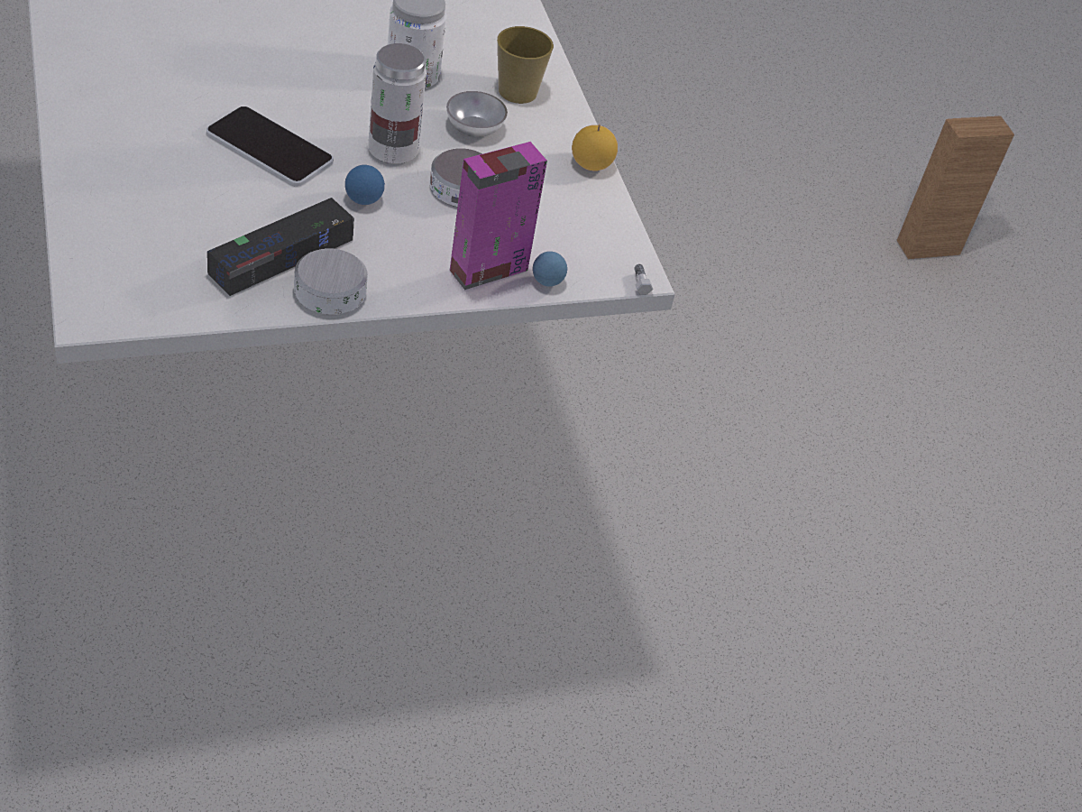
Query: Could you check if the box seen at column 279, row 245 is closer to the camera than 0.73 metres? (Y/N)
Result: N.
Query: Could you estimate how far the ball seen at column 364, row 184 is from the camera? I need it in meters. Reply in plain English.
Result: The ball seen at column 364, row 184 has a depth from the camera of 1.88 metres.
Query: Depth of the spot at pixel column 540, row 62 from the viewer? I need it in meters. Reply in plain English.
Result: The range from the camera to the spot at pixel column 540, row 62 is 2.05 metres.
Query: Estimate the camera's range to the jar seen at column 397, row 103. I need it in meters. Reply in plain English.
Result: The z-distance from the camera to the jar seen at column 397, row 103 is 1.90 metres.
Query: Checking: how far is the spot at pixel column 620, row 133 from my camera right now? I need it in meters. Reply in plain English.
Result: The distance from the camera to the spot at pixel column 620, row 133 comes out to 3.33 metres.
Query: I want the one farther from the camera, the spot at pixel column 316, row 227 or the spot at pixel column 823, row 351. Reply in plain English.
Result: Of the spot at pixel column 316, row 227 and the spot at pixel column 823, row 351, the one sitting further away is the spot at pixel column 823, row 351.
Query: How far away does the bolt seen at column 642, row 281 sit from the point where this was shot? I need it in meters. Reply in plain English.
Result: In this image, the depth of the bolt seen at column 642, row 281 is roughly 1.86 metres.
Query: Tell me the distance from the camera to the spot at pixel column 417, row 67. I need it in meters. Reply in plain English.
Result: From the look of it, the spot at pixel column 417, row 67 is 1.88 metres from the camera.
